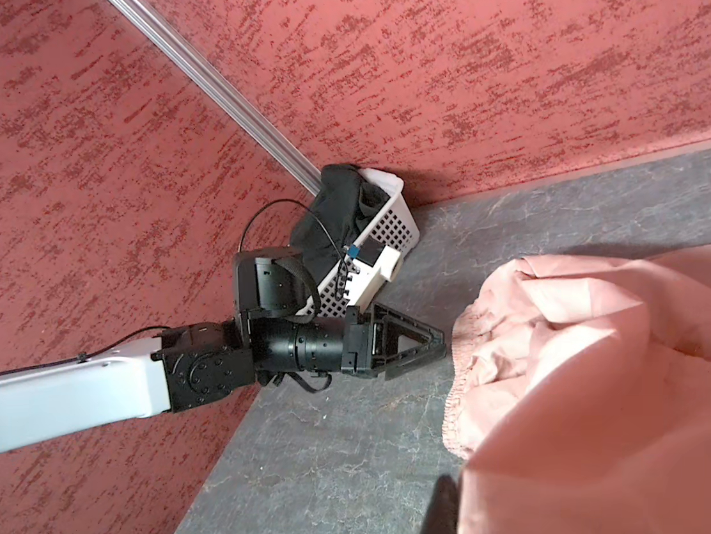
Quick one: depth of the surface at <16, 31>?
79.1 cm
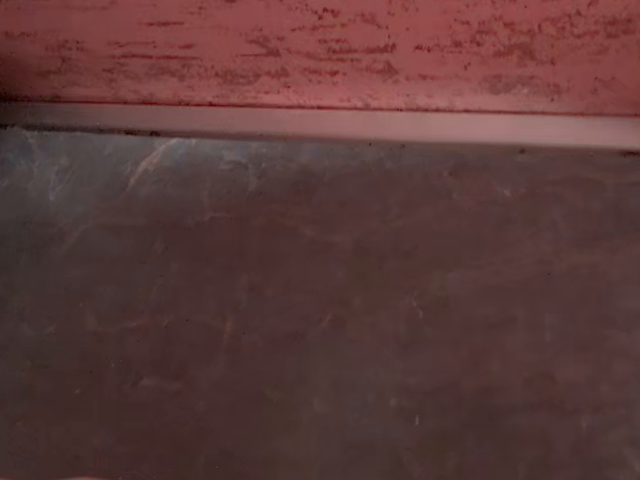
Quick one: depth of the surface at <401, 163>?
37.4 cm
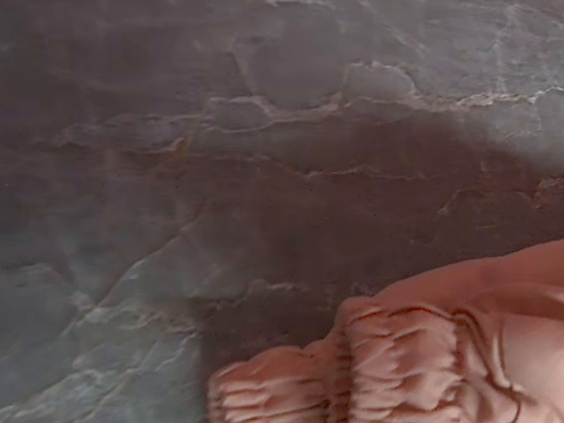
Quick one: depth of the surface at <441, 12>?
23.5 cm
